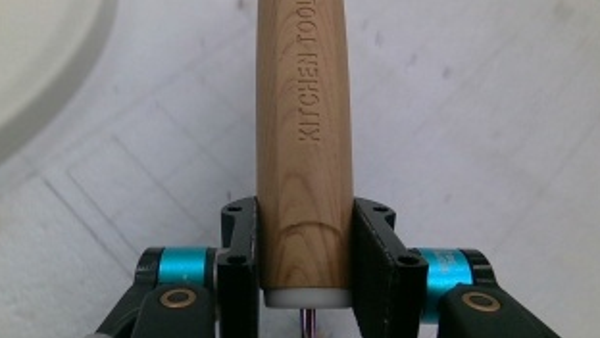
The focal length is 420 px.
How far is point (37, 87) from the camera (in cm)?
13.8
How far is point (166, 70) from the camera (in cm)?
15.8
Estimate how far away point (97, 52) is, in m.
0.156
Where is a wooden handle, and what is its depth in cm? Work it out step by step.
Position in the image: (304, 116)
Edges: (257, 146), (348, 145)
Size in pixels = √((348 − 257)² + (146 − 145)²) = 91 px
Actual size ≈ 2.0 cm
Distance from the camera = focal length × actual size / size in pixels = 420 × 2.0 / 91 = 9.2 cm
